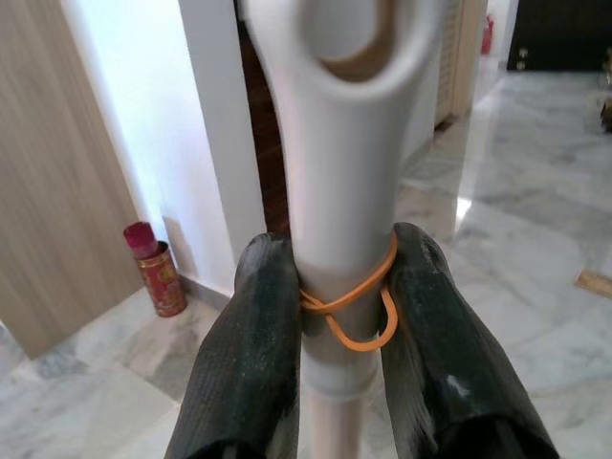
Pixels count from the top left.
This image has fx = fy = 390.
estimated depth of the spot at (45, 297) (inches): 43
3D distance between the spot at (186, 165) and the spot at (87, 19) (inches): 16
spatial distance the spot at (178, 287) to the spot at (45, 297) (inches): 14
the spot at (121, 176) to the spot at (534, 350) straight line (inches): 49
